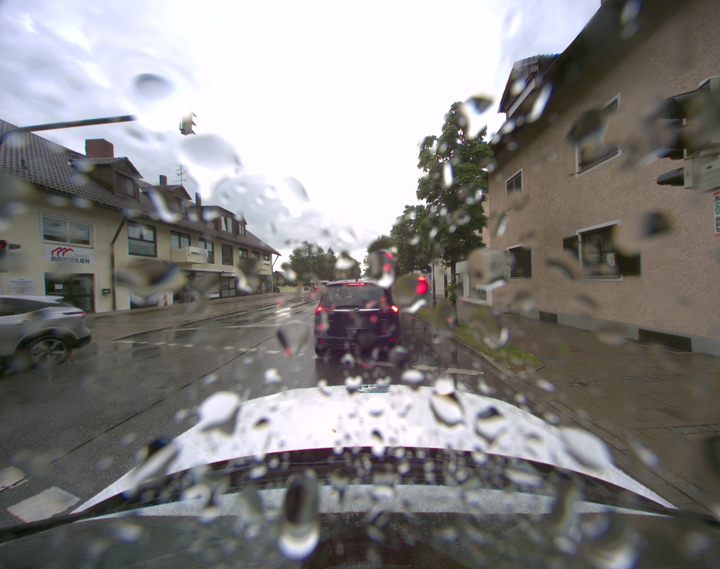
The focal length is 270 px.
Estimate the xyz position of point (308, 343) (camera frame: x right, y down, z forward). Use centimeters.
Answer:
(-106, 112, 503)

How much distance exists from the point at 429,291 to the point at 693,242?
25.2 meters

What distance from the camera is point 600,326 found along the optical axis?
22.9ft

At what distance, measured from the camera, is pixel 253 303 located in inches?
944

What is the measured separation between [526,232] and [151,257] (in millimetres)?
22256

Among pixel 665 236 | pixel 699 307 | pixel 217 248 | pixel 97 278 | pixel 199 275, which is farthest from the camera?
pixel 217 248

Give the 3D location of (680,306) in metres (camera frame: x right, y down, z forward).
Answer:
(5.98, 0.43, 5.11)

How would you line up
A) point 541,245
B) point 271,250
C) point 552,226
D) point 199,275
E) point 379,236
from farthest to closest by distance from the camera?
point 379,236 > point 271,250 > point 199,275 > point 541,245 > point 552,226

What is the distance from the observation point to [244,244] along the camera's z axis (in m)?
29.6

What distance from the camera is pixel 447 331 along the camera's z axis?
303 inches

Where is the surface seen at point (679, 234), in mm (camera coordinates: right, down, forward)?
(5930, -896, 5084)

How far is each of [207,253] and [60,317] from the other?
17.9 meters

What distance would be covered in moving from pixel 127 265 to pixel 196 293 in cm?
672

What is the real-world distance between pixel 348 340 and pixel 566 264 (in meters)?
7.14

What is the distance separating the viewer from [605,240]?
25.2 feet

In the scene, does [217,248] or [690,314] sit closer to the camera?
[690,314]

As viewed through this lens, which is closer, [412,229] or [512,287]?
[512,287]

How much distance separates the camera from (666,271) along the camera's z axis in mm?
5336

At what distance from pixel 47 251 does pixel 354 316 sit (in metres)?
16.4

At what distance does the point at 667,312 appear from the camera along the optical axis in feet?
17.4

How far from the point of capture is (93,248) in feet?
47.9

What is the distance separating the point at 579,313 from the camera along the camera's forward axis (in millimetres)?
7692

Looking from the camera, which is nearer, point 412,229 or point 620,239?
point 620,239
